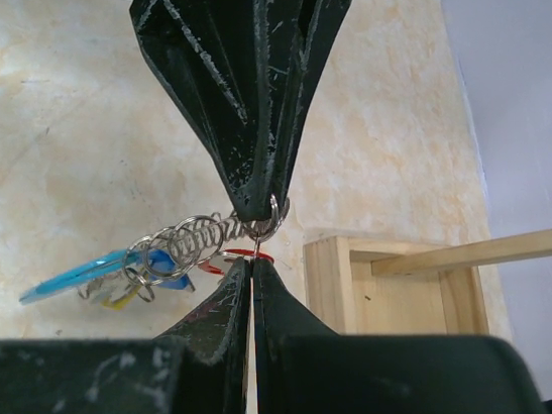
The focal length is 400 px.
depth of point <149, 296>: 309 mm
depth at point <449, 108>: 668 mm
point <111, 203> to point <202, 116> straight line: 200 mm
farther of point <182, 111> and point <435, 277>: point <435, 277>
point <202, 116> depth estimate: 143 mm
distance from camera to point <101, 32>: 344 mm
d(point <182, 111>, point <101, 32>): 259 mm
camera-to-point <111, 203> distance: 311 mm
